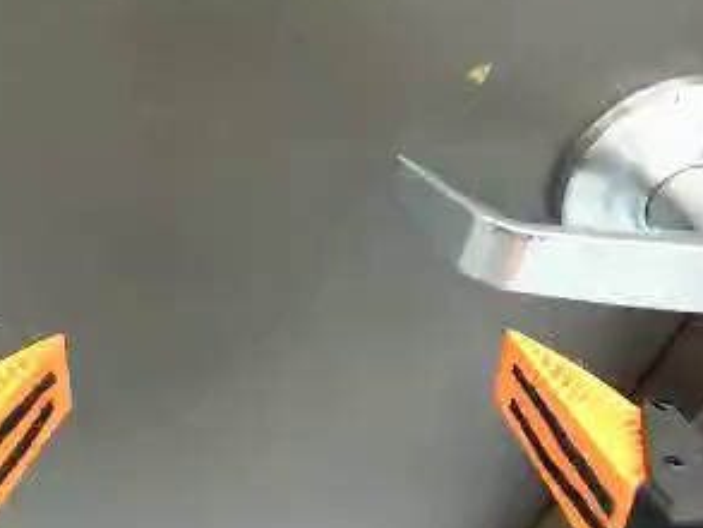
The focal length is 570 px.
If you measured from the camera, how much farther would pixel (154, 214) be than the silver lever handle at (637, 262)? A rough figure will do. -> Approximately 39 millimeters.
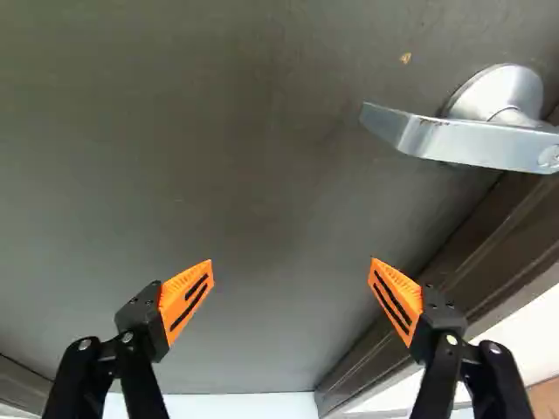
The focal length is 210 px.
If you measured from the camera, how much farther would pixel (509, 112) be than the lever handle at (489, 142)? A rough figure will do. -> Approximately 35 millimeters.
